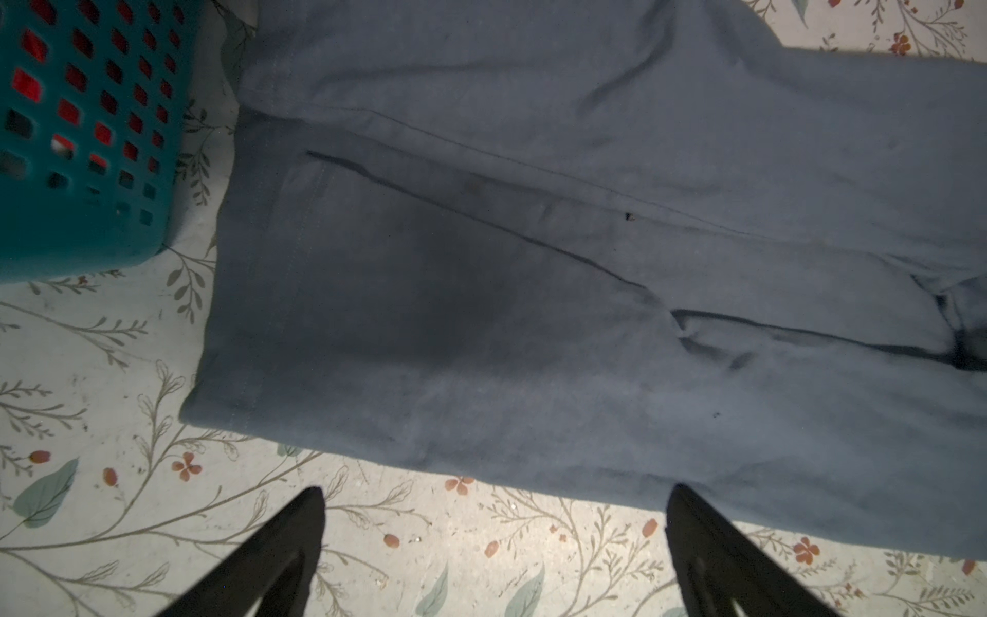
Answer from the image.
Prompt: To drag the turquoise basket @ (94, 60) toward the middle of the image, which side of it do you hold, left or right?
Response: right

Prompt: To slide the turquoise basket @ (94, 60) to the horizontal centre of the photo, which way should it move, right or left?
Response: right

